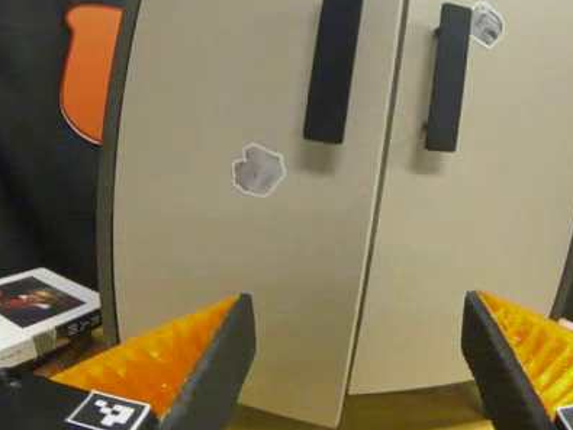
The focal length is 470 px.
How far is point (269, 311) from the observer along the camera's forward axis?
0.433 m

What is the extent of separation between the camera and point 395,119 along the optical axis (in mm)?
372

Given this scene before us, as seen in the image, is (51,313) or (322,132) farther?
(51,313)

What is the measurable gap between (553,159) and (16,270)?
1.020 metres

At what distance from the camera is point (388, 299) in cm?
43.3

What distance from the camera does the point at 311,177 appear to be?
1.259 feet

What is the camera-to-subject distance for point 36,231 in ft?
2.884

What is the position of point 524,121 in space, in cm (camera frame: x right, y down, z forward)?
(23.1, -9.6, 40.1)

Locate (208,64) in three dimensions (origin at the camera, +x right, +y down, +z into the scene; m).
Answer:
(-0.073, -0.145, 0.387)

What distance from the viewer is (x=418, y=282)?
0.433m

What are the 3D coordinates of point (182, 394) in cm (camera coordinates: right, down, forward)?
(-2.7, 5.1, 10.6)

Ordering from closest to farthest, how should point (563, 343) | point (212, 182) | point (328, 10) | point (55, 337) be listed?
point (563, 343), point (328, 10), point (212, 182), point (55, 337)

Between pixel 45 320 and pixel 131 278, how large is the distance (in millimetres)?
242

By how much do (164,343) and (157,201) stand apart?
0.319m

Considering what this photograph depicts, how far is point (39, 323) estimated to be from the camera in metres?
0.576

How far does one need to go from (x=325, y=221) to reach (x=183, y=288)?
0.169 metres

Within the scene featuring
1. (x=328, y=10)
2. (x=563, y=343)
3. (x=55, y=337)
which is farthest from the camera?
(x=55, y=337)

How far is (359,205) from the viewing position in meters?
0.379

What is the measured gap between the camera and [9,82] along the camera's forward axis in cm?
77.2

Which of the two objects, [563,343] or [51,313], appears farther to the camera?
[51,313]

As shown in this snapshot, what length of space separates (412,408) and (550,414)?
2.068 ft

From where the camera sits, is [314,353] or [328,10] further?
[314,353]

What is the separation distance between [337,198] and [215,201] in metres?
0.111
